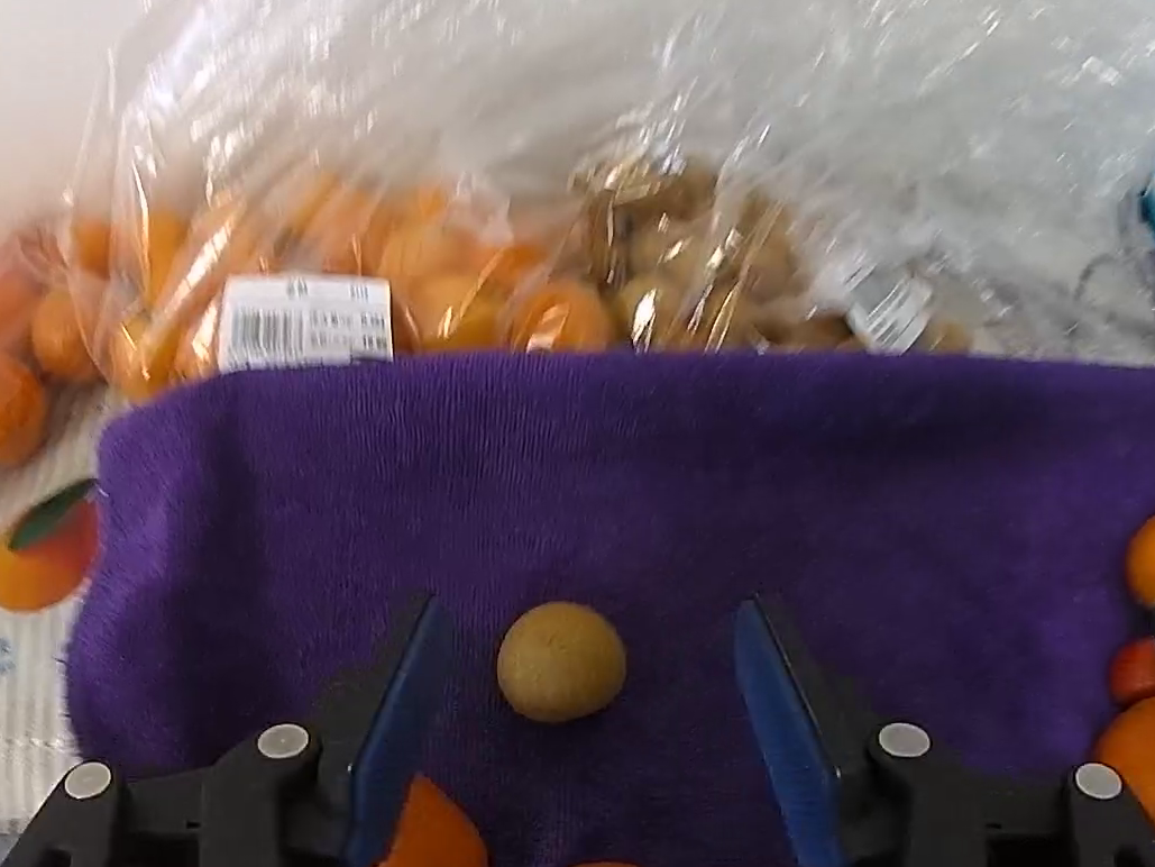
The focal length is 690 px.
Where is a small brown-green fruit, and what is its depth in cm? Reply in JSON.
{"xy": [562, 660], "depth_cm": 13.9}
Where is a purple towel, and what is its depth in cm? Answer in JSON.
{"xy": [661, 473], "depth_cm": 17.7}
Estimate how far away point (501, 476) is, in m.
0.170
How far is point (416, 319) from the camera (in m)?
0.177
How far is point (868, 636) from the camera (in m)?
0.162
